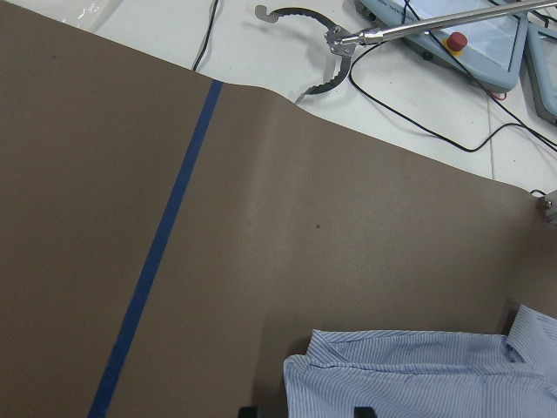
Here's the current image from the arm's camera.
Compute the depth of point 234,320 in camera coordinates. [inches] 12 inches.
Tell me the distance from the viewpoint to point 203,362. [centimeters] 28 centimeters.
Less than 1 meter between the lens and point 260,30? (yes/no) Yes.
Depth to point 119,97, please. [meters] 0.34 meters.
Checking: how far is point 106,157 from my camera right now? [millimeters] 318 millimeters.
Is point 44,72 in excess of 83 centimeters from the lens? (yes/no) No.
